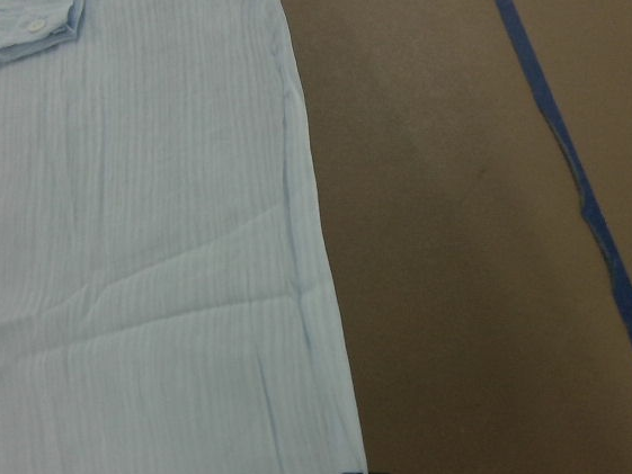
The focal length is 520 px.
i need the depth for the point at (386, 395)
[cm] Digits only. 23.9
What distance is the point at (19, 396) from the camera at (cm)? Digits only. 26.4
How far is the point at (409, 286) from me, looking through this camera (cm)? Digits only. 25.4
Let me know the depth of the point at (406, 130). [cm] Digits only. 28.4
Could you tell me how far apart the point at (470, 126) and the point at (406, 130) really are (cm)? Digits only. 3.4
